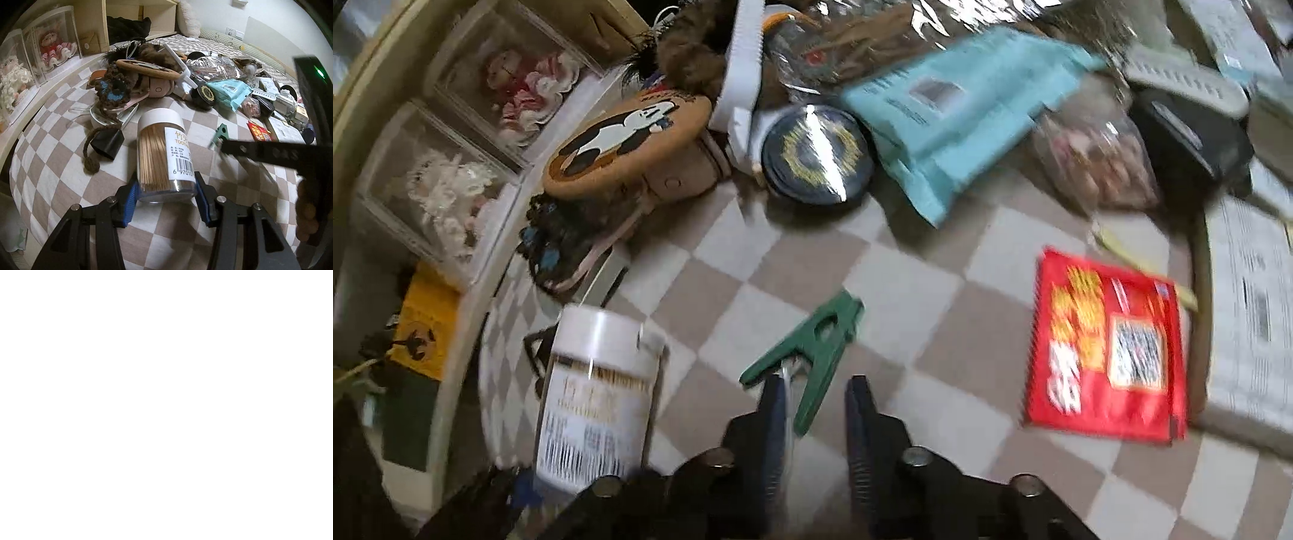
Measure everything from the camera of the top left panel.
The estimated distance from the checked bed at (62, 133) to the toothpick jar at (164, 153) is six inches.
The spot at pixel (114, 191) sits four inches from the camera.
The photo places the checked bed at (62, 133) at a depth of six inches.
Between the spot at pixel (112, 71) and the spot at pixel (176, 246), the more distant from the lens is the spot at pixel (112, 71).
